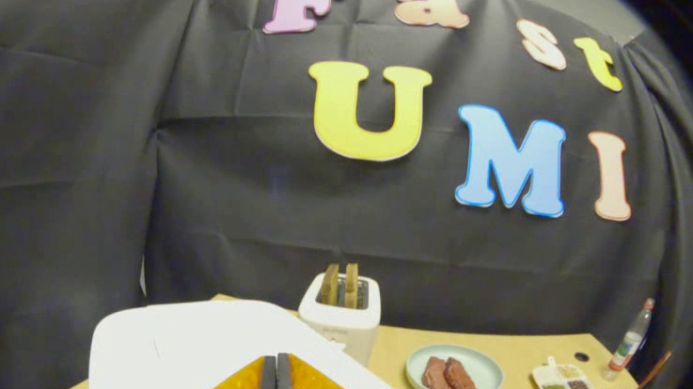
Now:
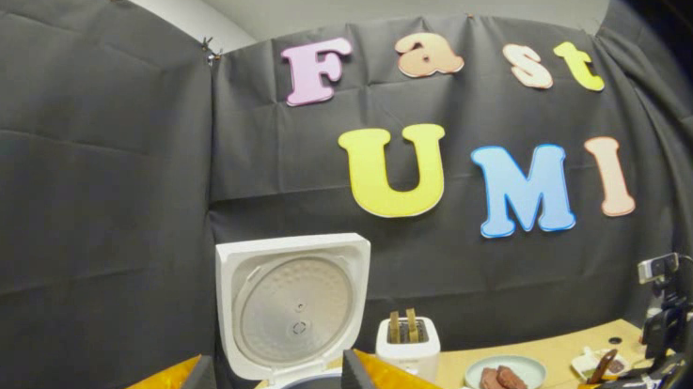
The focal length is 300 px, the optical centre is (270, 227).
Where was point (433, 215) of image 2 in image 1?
[403, 166]
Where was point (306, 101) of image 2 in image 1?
[283, 30]
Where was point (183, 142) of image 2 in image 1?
[144, 59]
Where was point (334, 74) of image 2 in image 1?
[321, 9]
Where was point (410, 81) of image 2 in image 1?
[404, 27]
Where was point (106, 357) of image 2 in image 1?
[17, 279]
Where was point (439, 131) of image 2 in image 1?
[426, 77]
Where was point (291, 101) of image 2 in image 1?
[267, 28]
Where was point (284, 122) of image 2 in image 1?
[255, 47]
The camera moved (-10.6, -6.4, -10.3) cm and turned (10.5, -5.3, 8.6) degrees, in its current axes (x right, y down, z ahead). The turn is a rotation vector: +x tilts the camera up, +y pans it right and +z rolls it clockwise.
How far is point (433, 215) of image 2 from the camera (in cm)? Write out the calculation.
In image 1: (403, 166)
Lens distortion: too large to triangulate
Estimated depth ≈ 79.9 cm
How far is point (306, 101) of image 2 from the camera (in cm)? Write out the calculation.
In image 1: (283, 30)
Lens distortion: too large to triangulate
Estimated depth ≈ 102.4 cm
